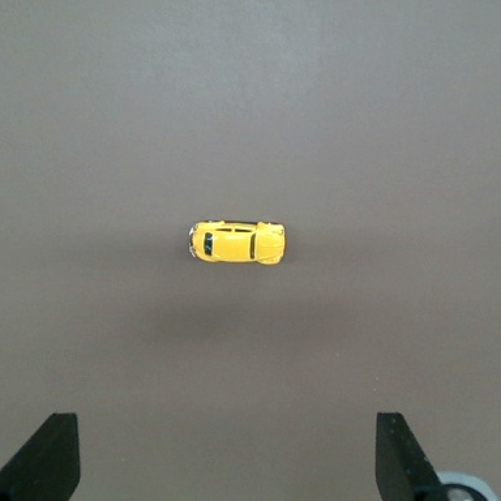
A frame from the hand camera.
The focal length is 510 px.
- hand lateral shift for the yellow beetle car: left: 0.037 m
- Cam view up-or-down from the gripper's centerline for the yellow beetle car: up
